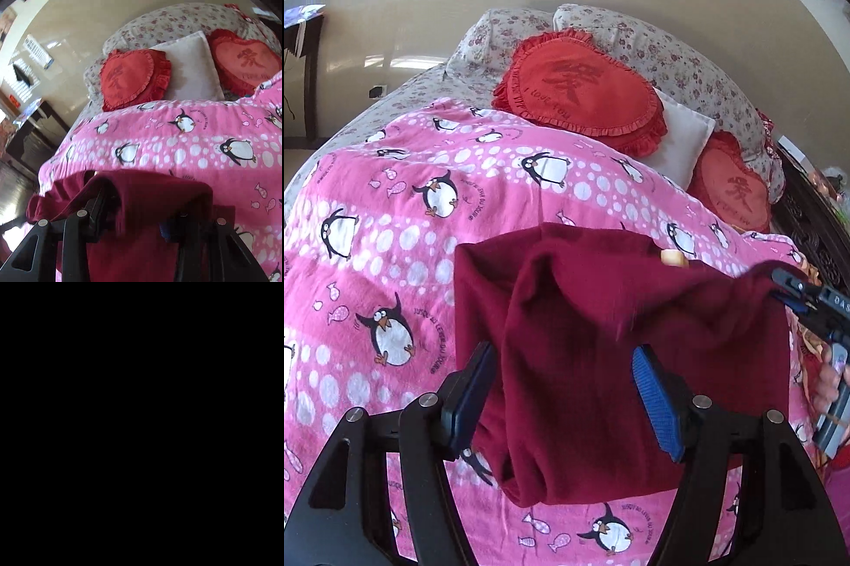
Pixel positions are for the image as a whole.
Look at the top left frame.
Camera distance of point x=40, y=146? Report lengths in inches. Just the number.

76.2

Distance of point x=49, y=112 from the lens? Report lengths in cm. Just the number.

140.1

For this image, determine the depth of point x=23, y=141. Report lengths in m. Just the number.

1.067

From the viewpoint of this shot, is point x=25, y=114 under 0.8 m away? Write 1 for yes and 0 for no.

0

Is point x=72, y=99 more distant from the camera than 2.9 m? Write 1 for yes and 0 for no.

0

